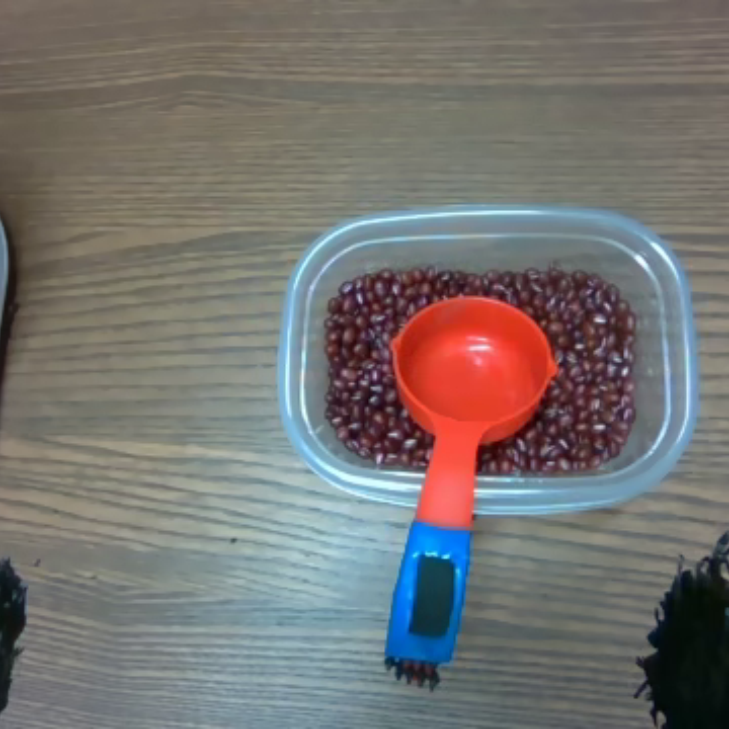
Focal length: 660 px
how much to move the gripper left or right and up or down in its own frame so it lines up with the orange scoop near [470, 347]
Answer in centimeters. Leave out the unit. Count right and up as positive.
(5.4, -4.6)
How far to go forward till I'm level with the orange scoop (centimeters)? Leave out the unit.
20.1
